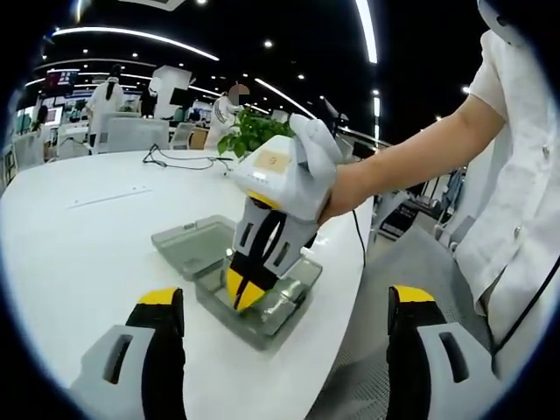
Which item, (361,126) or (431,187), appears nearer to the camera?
(431,187)

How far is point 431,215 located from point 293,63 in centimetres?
405.7

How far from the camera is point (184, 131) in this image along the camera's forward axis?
2429 millimetres

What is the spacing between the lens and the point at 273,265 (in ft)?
0.570

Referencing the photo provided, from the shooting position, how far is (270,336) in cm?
14.7

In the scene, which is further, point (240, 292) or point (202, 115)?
point (202, 115)

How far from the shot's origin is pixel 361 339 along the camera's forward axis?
0.662 ft

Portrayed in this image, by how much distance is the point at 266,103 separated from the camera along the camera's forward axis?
15.140 ft

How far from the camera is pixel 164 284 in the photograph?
0.201 metres

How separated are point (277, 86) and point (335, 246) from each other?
516.9cm

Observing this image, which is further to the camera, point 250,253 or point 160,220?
point 160,220

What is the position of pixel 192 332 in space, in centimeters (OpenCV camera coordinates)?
(-10.5, 14.1, 15.7)

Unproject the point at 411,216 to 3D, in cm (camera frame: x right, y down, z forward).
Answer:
(204.3, 12.0, 243.4)

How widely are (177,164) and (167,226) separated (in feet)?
1.760

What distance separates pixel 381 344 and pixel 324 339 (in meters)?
0.082

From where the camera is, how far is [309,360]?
0.164 m

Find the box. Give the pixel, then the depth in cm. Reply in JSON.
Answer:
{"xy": [277, 311], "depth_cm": 22.7}

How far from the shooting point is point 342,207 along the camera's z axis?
0.189 m
